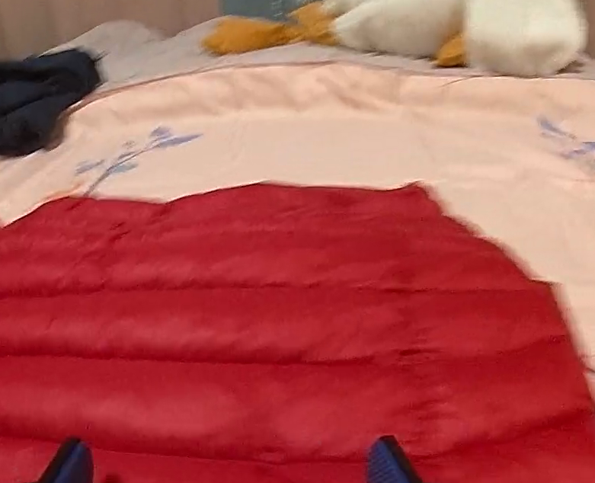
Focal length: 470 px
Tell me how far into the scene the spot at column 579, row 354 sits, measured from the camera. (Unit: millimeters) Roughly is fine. about 163mm
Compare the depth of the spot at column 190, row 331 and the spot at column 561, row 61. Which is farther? the spot at column 561, row 61
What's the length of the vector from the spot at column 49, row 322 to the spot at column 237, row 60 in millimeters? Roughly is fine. about 729mm
